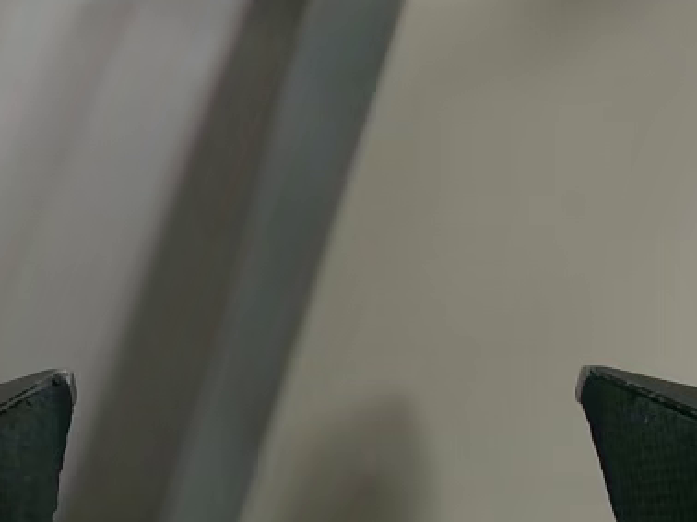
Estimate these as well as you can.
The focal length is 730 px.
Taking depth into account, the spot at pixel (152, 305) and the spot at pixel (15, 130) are 63 mm apart.
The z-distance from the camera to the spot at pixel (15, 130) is 176 mm.
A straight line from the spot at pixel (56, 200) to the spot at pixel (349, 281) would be 73 mm long.
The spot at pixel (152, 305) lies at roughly 152 mm from the camera.
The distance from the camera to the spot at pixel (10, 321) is 153 mm.
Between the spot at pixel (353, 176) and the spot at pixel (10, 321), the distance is 83 mm.
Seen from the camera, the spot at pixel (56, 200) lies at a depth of 167 mm.
